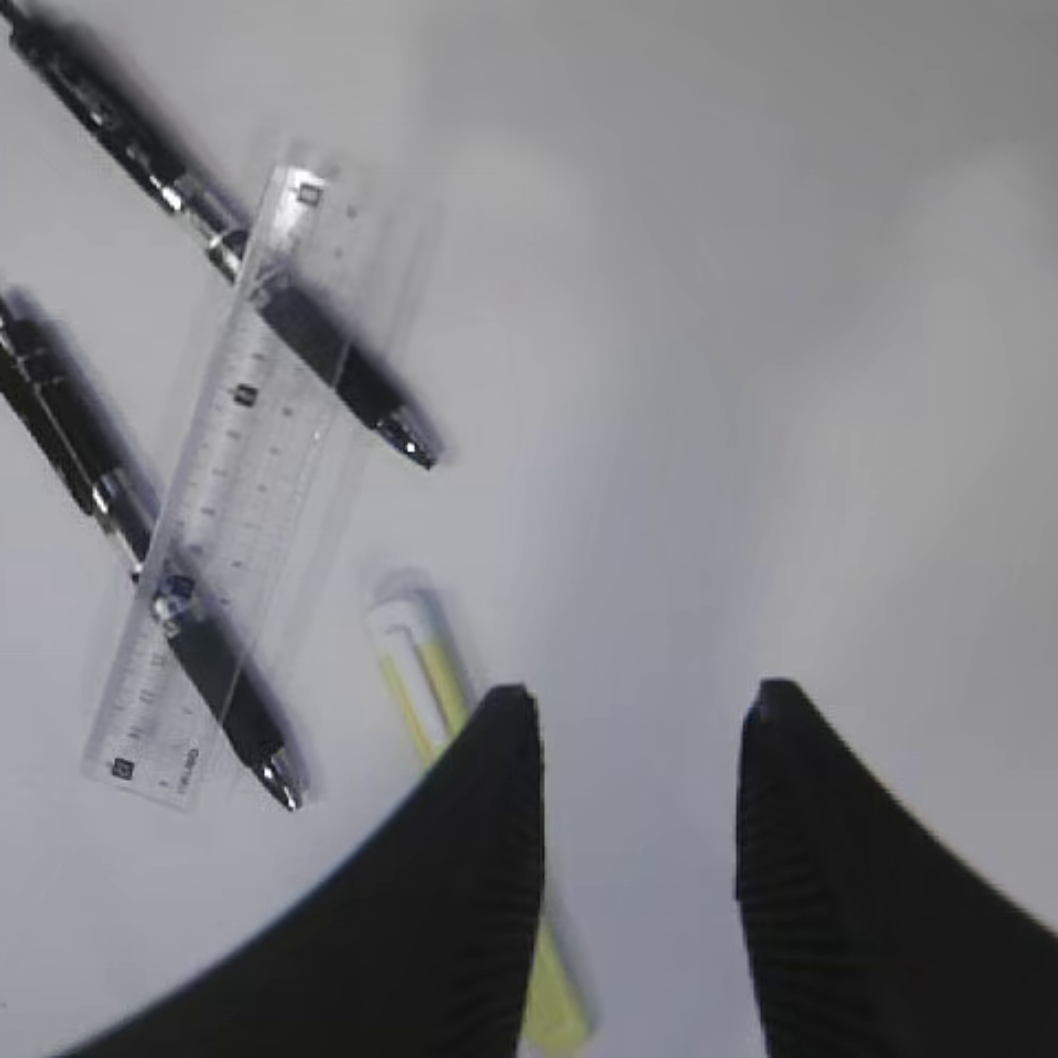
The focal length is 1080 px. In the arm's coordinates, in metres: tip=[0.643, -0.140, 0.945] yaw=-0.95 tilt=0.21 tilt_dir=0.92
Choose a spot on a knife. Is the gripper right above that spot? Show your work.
Knife: at (433, 673)
Where the gripper would land: (661, 455)
Error right in the picture ≈ -0.056 m
Error up in the picture ≈ -0.052 m
Picture right, in the arm's axes = (cos(yaw), sin(yaw)) = (cos(-0.95), sin(-0.95)) = (0.582, -0.813)
Picture up, in the arm's axes = (-sin(yaw), cos(yaw)) = (0.813, 0.582)
Move = error right × picture right + error up × picture up = -0.056 × (0.582, -0.813) + (-0.052) × (0.813, 0.582) = (-0.075, 0.015) m
New position = tip + move = (0.643, -0.140) + (-0.075, 0.015) = (0.568, -0.125) m
Length of the move = √((-0.075)² + 0.015²) = 0.076 m
Lined up (within 0.02 m)? 0.076 ≥ 0.02, so no
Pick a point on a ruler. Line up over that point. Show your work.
Ruler: at (225, 488)
Where the gripper would land: (661, 455)
Error right in the picture ≈ -0.107 m
Error up in the picture ≈ -0.008 m
Picture right, in the arm's axes = (cos(yaw), sin(yaw)) = (cos(-0.95), sin(-0.95)) = (0.582, -0.813)
Picture up, in the arm's axes = (-sin(yaw), cos(yaw)) = (0.813, 0.582)
Move = error right × picture right + error up × picture up = -0.107 × (0.582, -0.813) + (-0.008) × (0.813, 0.582) = (-0.069, 0.082) m
New position = tip + move = (0.643, -0.140) + (-0.069, 0.082) = (0.574, -0.058) m
Length of the move = √((-0.069)² + 0.082²) = 0.107 m
Lined up before the move (within 0.02 m)? 0.107 ≥ 0.02, so no
